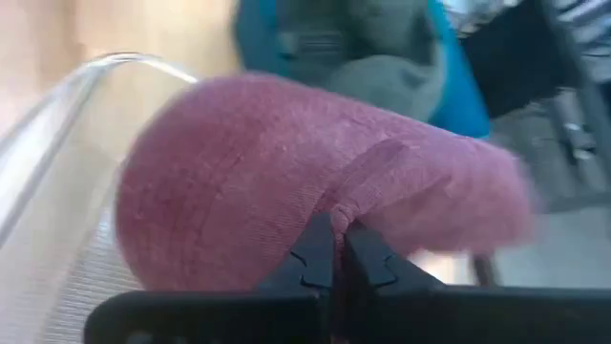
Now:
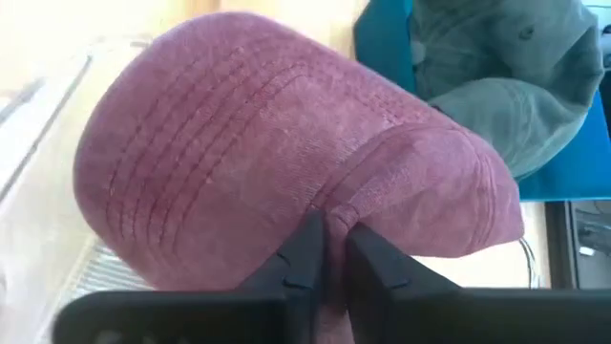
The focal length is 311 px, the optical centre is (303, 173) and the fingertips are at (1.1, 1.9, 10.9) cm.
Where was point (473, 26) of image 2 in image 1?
[330, 9]
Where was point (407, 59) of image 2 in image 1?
[278, 50]
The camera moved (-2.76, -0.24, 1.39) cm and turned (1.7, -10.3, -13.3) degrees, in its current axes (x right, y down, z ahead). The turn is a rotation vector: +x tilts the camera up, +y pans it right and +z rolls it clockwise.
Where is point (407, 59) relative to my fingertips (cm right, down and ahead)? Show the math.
Same point in image 1: (278, 50)
Lens distortion: small
Without the rotation = (278, 50) rotated by (-1.7, 10.3, 13.3) degrees = (361, 63)
Parallax in x = 361 - 407 = -46 px
Pixels from centre = 361 - 303 = 58 px
Depth = (focal length * move right - pixels from centre * move ahead) / parallax = (311 * (-2.76) - 58 * 1.39) / (-46) = (-858.36 - 80.62) / (-46) = -938.98 / (-46) = 20.4 cm
Right of the camera = (x - centre x) * depth / focal length = (407 - 303) * 20.4 / 311 = 6.8 cm
Down from the camera = (y - centre y) * depth / focal length = (59 - 173) * 20.4 / 311 = -7.5 cm
From the fingertips = (right, down, depth) - fingertips = (6.8, -7.5, 20.4) - (1.1, 1.9, 10.9) = (5.7, -9.4, 9.5) cm
Between the fingers? no
